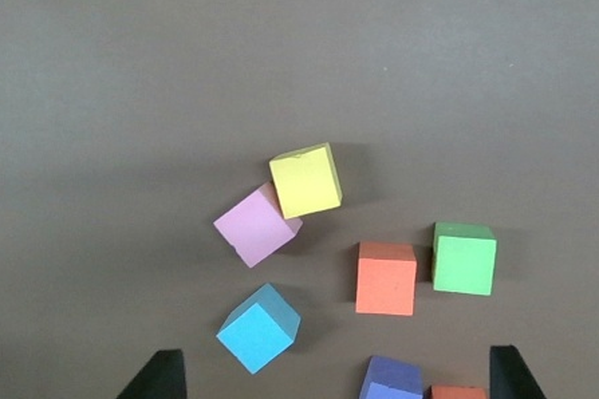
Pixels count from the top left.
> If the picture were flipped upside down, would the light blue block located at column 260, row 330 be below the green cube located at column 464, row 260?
no
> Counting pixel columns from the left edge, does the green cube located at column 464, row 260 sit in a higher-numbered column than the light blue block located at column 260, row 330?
yes
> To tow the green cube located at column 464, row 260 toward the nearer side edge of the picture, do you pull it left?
no
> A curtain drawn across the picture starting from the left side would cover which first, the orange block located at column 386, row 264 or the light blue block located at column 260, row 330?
the light blue block
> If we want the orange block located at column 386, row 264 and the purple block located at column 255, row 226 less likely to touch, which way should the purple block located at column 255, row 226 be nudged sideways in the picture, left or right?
left
